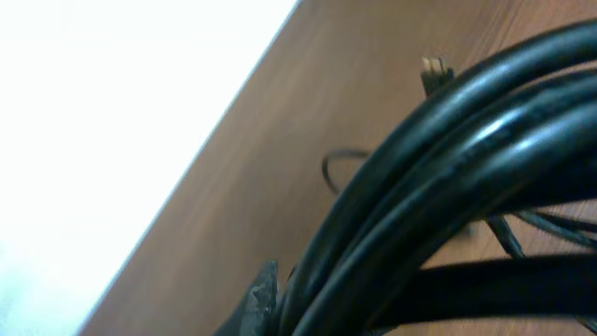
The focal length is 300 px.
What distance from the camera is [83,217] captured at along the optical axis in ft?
1.574

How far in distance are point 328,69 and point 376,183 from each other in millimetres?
450

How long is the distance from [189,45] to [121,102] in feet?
0.484

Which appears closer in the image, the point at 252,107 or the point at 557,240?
the point at 557,240

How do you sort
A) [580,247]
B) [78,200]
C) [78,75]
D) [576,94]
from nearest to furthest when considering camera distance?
[576,94]
[580,247]
[78,75]
[78,200]

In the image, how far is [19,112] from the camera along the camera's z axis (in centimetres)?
39.5

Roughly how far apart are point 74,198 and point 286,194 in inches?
13.20

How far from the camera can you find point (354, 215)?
61 mm

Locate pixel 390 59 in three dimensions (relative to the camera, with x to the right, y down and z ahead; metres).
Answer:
(0.126, -0.151, 0.418)

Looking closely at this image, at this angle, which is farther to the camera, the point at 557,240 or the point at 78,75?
the point at 78,75

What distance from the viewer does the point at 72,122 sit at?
43.6 centimetres

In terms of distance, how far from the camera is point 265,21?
601mm

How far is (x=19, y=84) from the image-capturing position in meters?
0.387

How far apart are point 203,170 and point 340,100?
0.274 m

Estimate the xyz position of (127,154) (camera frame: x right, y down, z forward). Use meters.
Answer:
(-0.284, -0.024, 0.498)

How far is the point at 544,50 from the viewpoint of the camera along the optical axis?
55 mm

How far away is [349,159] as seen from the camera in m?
0.379

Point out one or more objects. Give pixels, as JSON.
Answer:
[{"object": "cables", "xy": [448, 160]}]
